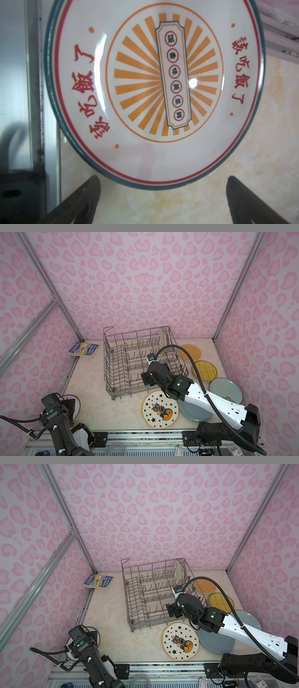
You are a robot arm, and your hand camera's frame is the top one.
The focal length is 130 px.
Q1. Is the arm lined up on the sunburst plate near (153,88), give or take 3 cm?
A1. no

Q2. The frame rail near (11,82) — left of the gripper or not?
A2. yes

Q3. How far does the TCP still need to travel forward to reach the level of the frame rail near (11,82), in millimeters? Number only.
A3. 34

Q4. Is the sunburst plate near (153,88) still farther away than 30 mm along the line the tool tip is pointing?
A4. yes

